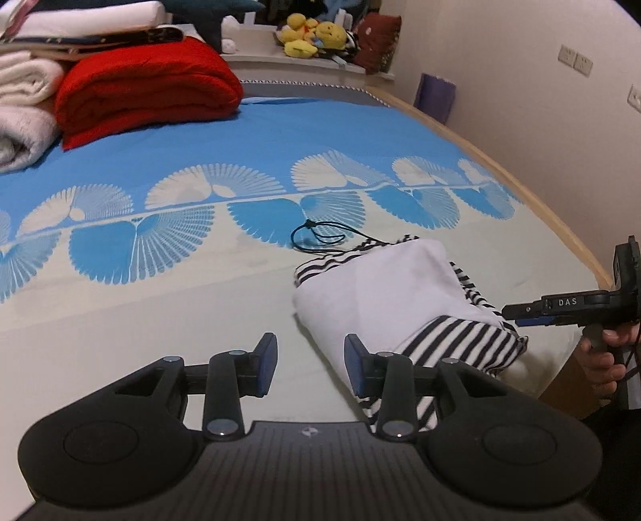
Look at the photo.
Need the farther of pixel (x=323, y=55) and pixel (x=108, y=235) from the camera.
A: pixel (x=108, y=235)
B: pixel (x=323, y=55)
B
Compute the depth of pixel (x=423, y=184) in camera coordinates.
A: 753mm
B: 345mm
A
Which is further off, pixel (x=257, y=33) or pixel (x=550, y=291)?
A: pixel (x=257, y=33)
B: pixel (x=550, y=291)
A
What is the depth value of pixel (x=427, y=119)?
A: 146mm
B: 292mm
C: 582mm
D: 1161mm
D
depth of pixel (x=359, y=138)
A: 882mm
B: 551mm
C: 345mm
A
